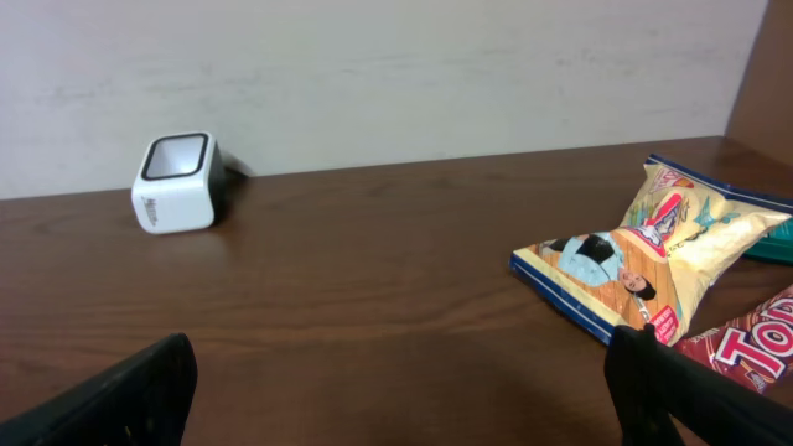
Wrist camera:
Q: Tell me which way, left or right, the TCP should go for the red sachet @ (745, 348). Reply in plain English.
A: Relative to the end effector, the red sachet @ (745, 348) falls on the right.
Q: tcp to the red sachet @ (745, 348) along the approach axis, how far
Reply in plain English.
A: The fingertips would draw level with the red sachet @ (745, 348) after a forward move of 5.5 inches.
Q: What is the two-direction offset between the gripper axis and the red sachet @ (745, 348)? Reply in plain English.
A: In the end effector's frame, pointing the fingers straight at the red sachet @ (745, 348) calls for a shift of 9.3 inches right and 4.7 inches down.
